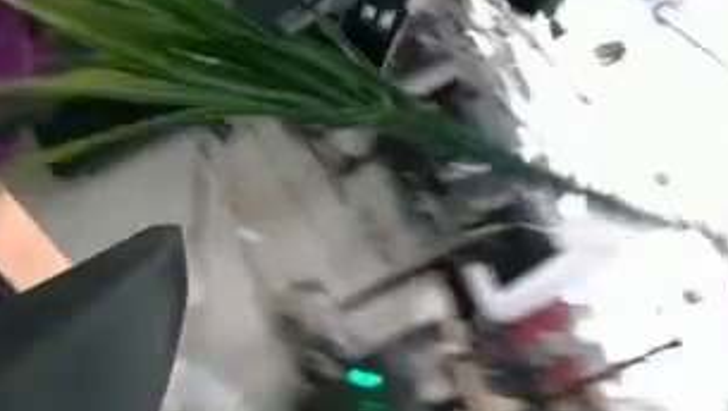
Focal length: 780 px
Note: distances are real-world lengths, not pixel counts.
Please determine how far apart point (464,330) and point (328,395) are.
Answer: 79.6 cm
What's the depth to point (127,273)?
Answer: 8.9 cm
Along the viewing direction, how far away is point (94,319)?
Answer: 8.2 cm
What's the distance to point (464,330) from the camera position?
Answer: 409.5 cm
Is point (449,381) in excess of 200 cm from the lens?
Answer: Yes
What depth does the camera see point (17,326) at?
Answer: 7.4 cm
